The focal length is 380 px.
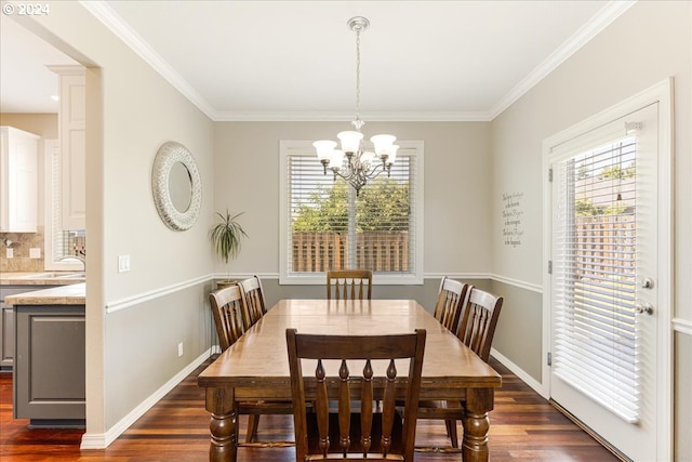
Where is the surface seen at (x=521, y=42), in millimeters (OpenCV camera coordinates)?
(1273, -1363, 2766)

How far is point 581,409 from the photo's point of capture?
2635mm

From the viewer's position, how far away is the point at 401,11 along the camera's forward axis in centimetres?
238

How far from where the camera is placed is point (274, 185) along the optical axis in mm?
4383

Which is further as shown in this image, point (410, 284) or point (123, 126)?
point (410, 284)

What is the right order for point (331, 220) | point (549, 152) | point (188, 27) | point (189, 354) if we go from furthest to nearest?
point (331, 220) > point (189, 354) > point (549, 152) > point (188, 27)

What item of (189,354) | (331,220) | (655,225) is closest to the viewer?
(655,225)

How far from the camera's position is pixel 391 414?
4.36 feet

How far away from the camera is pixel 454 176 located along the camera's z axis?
4383 millimetres

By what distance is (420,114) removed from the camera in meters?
4.31

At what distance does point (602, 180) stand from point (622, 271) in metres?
0.60

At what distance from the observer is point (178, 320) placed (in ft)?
11.4

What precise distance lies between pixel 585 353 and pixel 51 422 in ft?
12.0

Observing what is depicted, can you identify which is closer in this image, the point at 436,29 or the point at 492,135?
the point at 436,29

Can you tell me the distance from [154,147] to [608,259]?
3333 mm

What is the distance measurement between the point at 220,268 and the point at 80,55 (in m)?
2.58

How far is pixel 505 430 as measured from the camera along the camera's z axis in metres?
2.60

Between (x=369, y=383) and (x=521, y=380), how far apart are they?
2.81m

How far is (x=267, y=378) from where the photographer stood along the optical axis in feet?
4.86

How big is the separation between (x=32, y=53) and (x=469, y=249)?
4388 millimetres

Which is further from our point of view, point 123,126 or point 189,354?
point 189,354

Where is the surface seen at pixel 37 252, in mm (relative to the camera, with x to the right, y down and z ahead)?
(-3369, 236, 4168)

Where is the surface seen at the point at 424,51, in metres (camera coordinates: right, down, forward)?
(0.59, -1.36, 2.88)
